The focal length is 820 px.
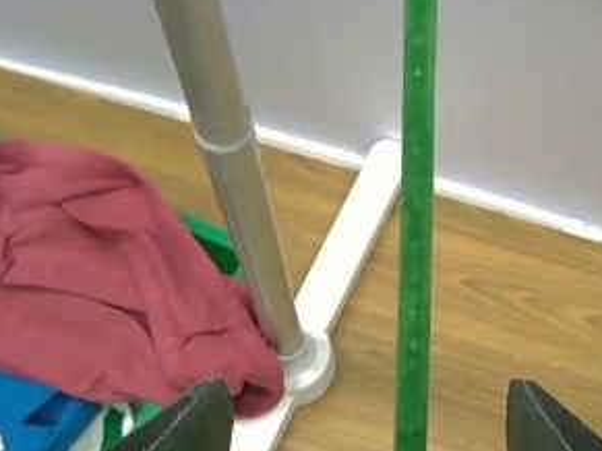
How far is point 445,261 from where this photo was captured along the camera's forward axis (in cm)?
59.1

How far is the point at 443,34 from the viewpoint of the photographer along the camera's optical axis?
513 mm

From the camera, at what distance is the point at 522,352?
0.543 meters

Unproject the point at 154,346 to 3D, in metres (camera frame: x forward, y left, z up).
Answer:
(0.508, 0.089, -0.075)

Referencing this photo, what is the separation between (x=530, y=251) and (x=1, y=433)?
14.84 inches

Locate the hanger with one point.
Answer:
[412,311]

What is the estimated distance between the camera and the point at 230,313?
51.3cm

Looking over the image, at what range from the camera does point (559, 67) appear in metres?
0.490

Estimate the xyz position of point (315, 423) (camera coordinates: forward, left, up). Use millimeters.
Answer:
(538, -10, -132)

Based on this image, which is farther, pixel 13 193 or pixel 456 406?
pixel 13 193

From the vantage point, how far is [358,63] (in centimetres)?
57.6

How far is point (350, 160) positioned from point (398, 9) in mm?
161

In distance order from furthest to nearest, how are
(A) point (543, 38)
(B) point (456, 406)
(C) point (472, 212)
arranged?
1. (C) point (472, 212)
2. (B) point (456, 406)
3. (A) point (543, 38)

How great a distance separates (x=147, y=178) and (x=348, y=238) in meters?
0.144

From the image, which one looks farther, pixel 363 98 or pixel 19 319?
pixel 363 98

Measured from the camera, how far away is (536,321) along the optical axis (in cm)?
55.4

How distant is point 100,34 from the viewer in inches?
26.99

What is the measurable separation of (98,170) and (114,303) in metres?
0.098
